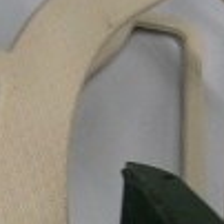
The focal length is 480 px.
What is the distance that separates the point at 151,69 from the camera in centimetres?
18.6

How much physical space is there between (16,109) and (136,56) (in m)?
0.099

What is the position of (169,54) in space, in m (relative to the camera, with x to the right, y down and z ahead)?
(0.020, -0.021, 0.193)

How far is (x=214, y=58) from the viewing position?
0.196 metres

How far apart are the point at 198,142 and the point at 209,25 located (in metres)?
0.058

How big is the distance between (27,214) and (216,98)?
0.114 meters

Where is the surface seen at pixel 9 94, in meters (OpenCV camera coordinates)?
(-0.020, -0.004, 0.096)

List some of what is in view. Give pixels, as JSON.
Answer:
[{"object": "top hanger", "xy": [34, 198]}]

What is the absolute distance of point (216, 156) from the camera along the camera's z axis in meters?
0.169

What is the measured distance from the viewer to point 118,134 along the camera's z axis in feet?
0.542

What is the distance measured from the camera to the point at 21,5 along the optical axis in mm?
192

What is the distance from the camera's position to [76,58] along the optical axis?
107 mm

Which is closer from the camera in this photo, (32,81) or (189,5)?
(32,81)

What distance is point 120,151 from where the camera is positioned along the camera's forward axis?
0.529ft

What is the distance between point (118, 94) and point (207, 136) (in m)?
0.033

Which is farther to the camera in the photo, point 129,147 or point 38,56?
point 129,147

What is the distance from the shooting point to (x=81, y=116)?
0.545 feet

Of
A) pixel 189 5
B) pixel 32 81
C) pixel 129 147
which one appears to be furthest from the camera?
pixel 189 5
